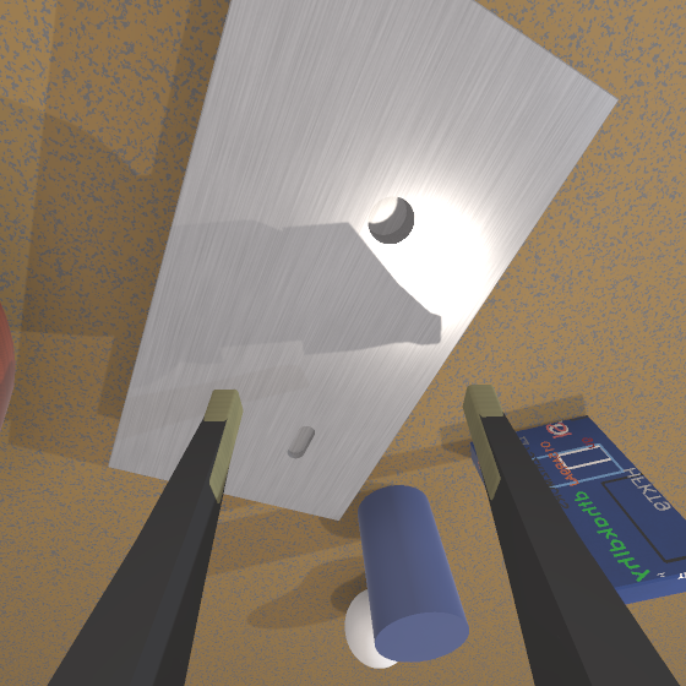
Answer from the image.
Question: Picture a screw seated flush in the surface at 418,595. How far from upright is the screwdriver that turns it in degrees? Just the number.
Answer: 90

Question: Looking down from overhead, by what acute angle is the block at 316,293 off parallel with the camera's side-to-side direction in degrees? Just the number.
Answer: 65

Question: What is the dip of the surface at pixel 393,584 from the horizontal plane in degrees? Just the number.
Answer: 90

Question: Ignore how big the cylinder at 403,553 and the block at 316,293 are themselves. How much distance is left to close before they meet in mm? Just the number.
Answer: 28

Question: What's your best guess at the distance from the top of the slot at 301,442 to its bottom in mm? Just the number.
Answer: 4

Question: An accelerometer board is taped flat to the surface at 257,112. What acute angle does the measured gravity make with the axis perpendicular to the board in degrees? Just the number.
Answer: 0

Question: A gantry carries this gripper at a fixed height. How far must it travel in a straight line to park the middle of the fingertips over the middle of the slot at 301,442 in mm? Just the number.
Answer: 48

